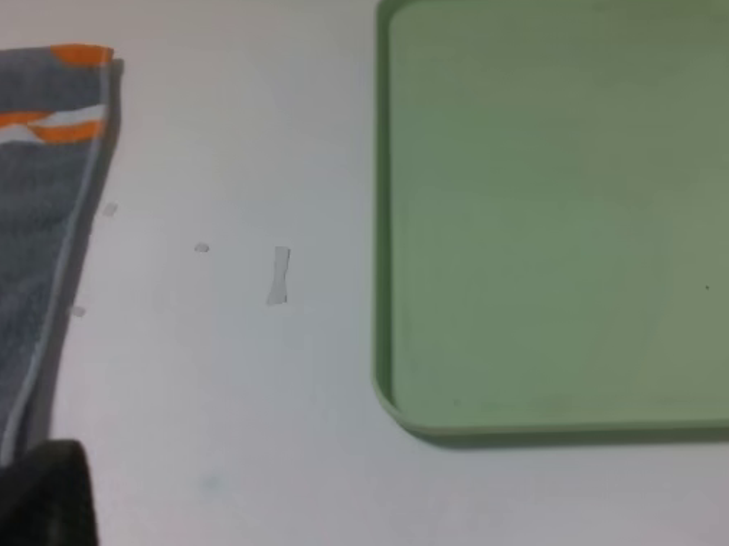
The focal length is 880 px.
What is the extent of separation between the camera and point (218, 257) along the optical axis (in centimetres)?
50.3

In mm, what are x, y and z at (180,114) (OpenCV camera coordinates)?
(-120, -104, 584)

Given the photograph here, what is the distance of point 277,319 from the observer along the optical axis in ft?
1.55

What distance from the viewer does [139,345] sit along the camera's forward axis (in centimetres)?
46.7

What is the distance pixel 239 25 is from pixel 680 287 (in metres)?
0.37

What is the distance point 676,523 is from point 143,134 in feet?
1.29

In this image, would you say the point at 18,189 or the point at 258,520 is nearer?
the point at 258,520

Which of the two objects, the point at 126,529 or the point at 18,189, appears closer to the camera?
the point at 126,529

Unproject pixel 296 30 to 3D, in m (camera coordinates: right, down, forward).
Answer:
(-0.049, -0.174, 0.635)

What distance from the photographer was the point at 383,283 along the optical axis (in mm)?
479

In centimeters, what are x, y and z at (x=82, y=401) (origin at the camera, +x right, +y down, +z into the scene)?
(-14.0, 6.4, 44.7)

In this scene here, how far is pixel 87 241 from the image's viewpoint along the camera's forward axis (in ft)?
1.69

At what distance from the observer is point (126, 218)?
0.53 meters

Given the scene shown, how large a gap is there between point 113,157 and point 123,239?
72 mm

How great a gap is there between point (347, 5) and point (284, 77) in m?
0.09

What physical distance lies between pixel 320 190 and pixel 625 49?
9.41 inches

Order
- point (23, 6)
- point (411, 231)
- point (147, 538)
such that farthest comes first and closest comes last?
point (23, 6), point (411, 231), point (147, 538)

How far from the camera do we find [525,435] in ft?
1.37

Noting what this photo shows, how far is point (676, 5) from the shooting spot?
2.046ft

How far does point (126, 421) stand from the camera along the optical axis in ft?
1.44

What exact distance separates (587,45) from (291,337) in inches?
11.97

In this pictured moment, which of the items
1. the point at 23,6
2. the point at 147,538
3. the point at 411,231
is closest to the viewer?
the point at 147,538
